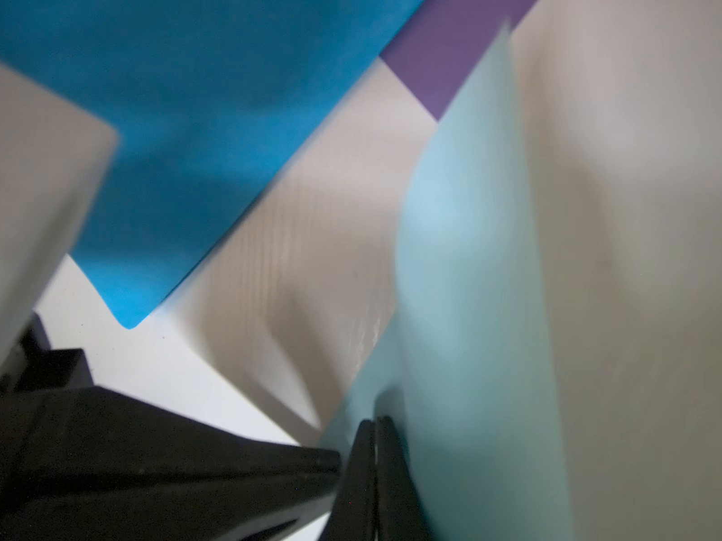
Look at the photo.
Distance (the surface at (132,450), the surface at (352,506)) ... 0.050 m.
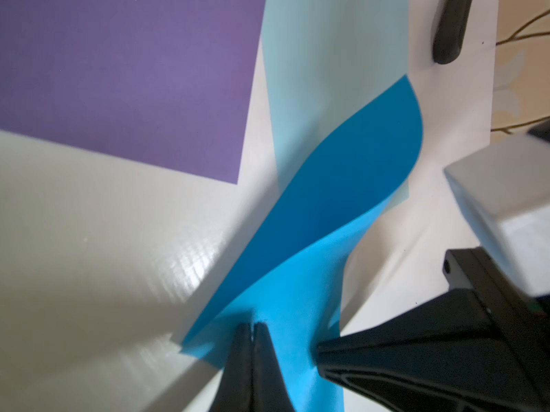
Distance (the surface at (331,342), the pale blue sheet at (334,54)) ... 0.142 m.
